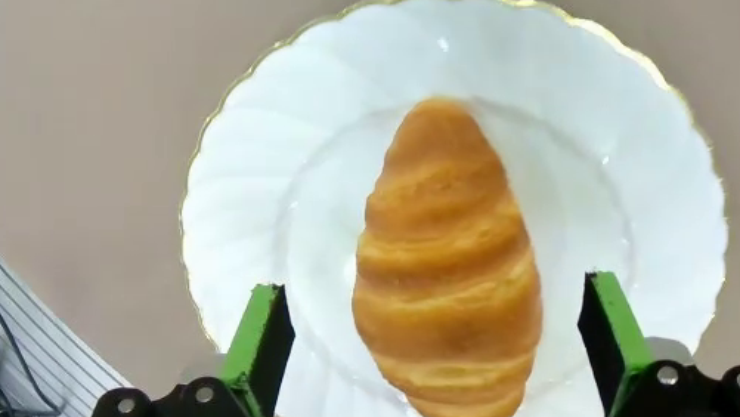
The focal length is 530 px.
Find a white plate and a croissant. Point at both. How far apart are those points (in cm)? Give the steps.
White plate: at (603, 150), depth ≈ 18.1 cm
Croissant: at (445, 297), depth ≈ 16.7 cm
Gap across the image ≈ 7.4 cm
Depth gap = 18.1 − 16.7 = 1.4 cm
Total distance = √(gap across the image² + depth gap²) = √(7.4² + 1.4²) = 7.5 cm
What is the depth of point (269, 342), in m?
0.12
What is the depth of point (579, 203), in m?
0.19
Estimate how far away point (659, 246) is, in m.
0.19
